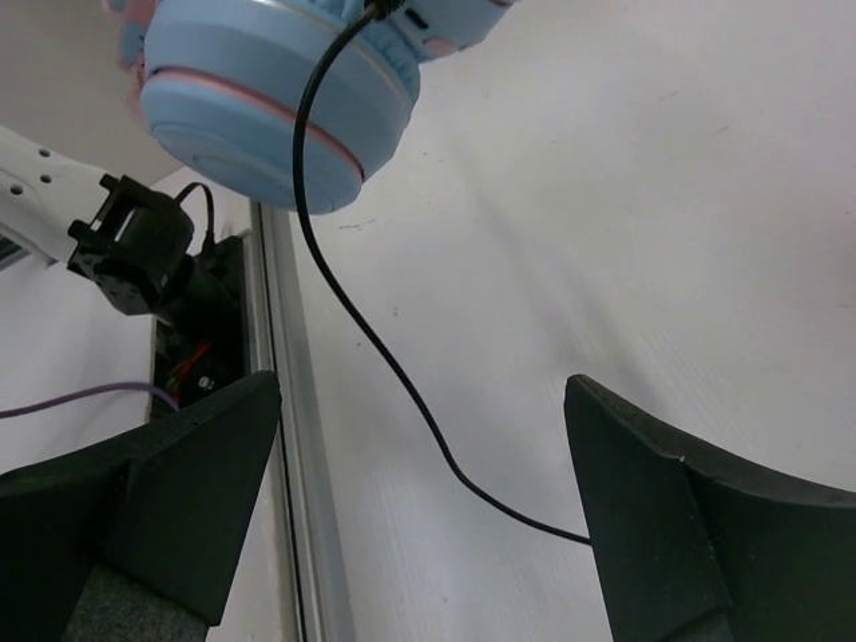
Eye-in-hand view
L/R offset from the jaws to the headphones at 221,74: Left: 6 centimetres.
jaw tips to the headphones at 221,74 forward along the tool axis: 7 centimetres.
